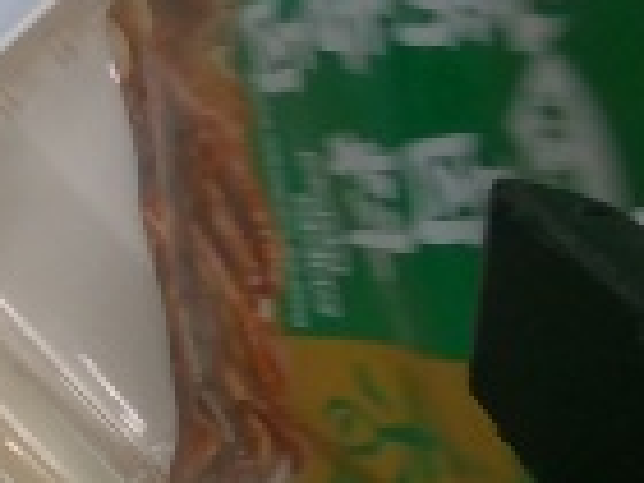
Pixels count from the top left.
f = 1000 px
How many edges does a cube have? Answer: Twelve edges
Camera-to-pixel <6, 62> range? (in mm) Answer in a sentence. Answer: Along the camera's viewing axis, pixel <6, 62> is 312 mm out.
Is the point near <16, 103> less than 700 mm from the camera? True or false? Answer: true
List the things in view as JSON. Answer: ["plastic food package with a green and yellow label", "reddish-brown package contents", "glossy whitish surface", "dark gripper finger"]
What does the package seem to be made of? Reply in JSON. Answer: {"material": "plastic film"}
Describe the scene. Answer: A blurry close-up shows a plastic food package with a green and yellow label and pale lettering, with reddish-brown contents visible along its left side. A glossy, whitish surface with bright reflections lies to the left. A dark, angular shape, probably a gripper finger, covers part of the package at the right.
